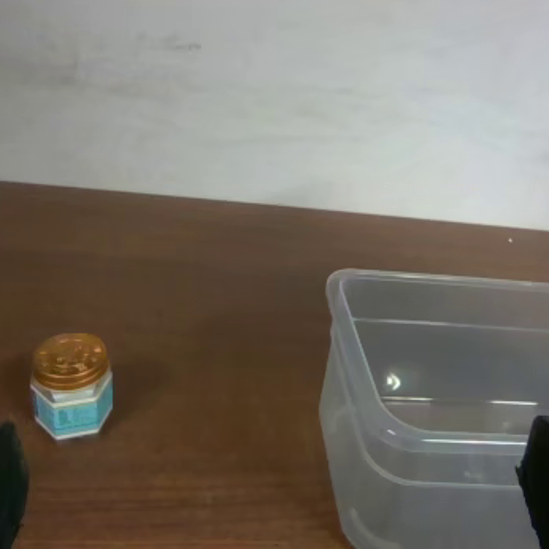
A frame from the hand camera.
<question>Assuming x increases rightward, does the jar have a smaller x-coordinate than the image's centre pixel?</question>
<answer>yes</answer>
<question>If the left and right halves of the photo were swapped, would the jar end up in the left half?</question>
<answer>no</answer>
